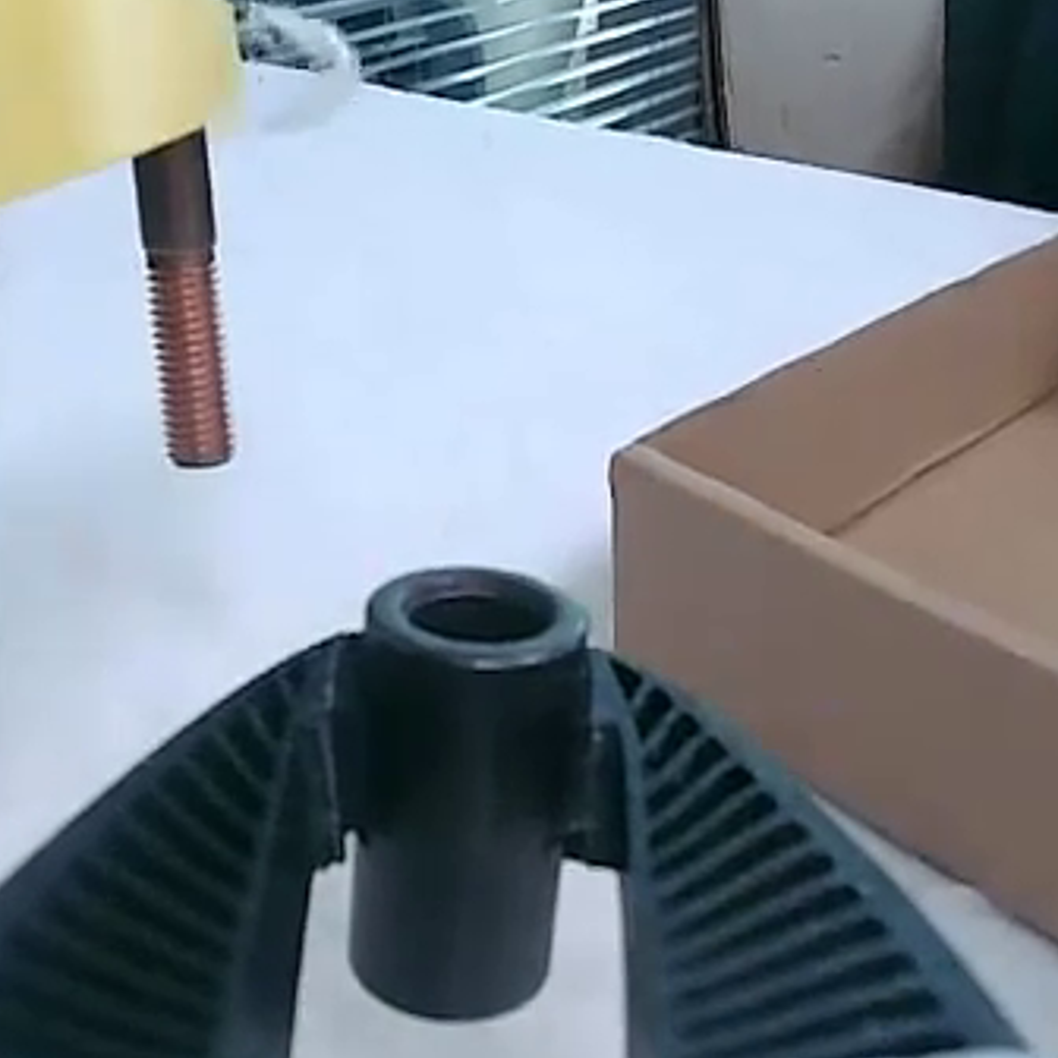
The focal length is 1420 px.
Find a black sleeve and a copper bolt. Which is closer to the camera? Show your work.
Black sleeve: pixel (455, 798), depth ≈ 11.8 cm
Copper bolt: pixel (187, 322), depth ≈ 18.8 cm
Depths: 11.8 < 18.8
Closer to the camera: black sleeve
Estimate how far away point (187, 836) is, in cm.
10.4
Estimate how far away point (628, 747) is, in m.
0.114
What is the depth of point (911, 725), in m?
0.189
